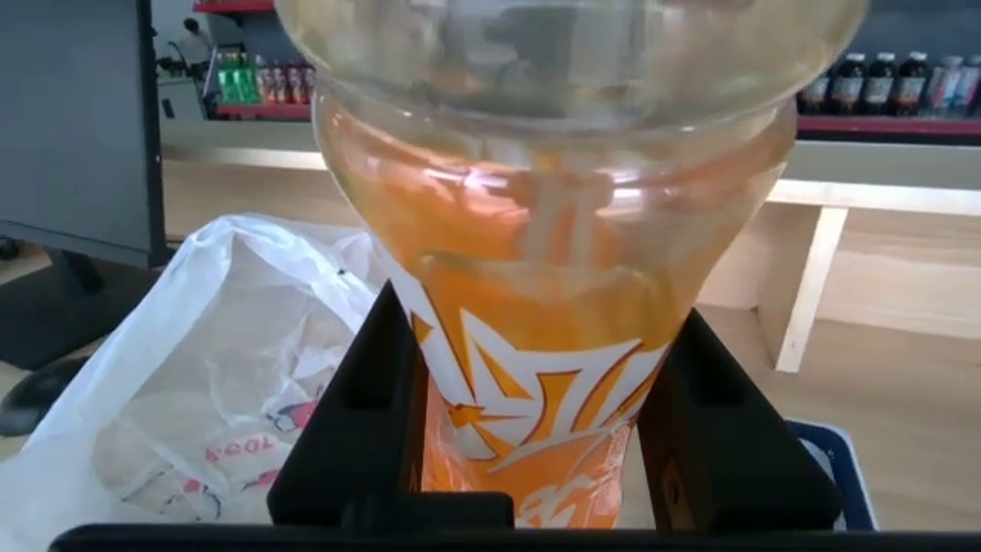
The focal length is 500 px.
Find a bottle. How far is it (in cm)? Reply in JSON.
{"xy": [880, 83], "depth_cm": 150.4}
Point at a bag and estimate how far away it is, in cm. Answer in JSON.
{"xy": [161, 442], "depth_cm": 38.1}
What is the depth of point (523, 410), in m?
0.084
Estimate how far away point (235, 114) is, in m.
2.019
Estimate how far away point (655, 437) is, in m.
0.091
